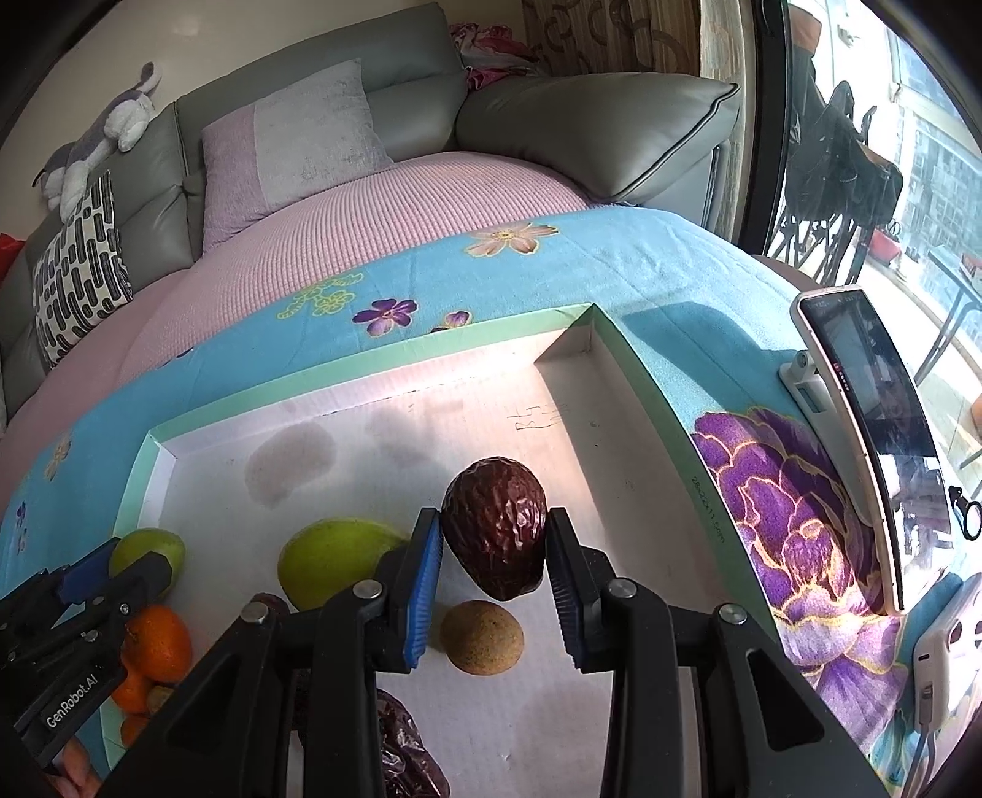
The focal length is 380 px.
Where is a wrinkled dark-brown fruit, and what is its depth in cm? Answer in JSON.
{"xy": [492, 516], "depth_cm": 10.4}
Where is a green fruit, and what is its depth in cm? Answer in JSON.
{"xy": [336, 552], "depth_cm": 10.7}
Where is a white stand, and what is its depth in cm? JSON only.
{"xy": [803, 380], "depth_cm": 16.1}
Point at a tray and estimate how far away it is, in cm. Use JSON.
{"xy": [373, 433], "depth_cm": 18.2}
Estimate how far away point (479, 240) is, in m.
0.31
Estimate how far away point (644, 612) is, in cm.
6.6
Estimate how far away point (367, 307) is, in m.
0.26
